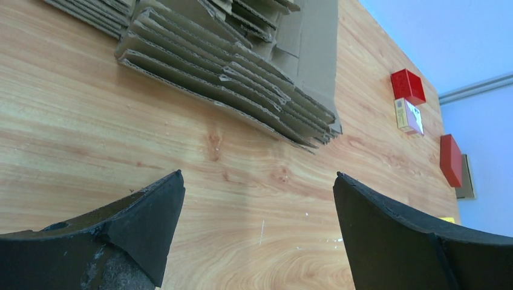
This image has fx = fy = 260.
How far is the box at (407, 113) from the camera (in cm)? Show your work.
Real size ≈ 7.7 cm
Edge pixels: (406, 100), (411, 134)
Size in pixels = sqrt((411 - 406)^2 + (134 - 100)^2) = 34 px
Distance from the camera = focal length * real size / size in pixels = 260 * 7.7 / 34 = 58.9 cm
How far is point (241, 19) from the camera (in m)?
0.214
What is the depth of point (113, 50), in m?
0.198
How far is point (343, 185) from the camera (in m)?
0.132
